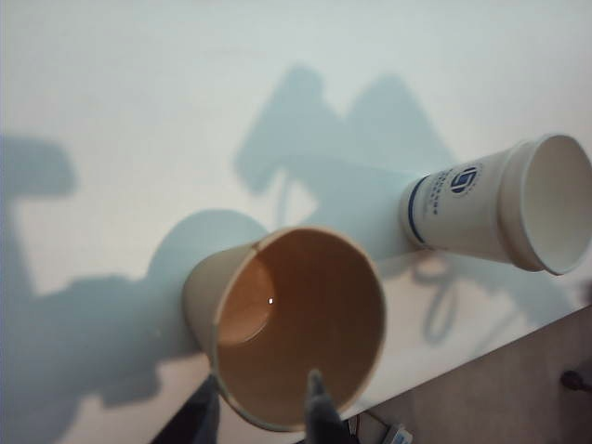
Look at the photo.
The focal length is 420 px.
Tell me whether pixel (201, 162) is closer to the camera than pixel (175, 423). Reply YES or NO. Answer: NO
Can you tell how far pixel (422, 413) is from the camera (centimetres)? Round it. Answer: about 124 cm
Which one is more in the foreground, pixel (567, 197) or pixel (188, 429)? Answer: pixel (188, 429)
dist pixel (422, 413) to pixel (188, 289) (centimetres)? Round it. Answer: about 124 cm
What's the camera depth reading for pixel (188, 289) (centimetres)? Round it. Answer: about 21 cm
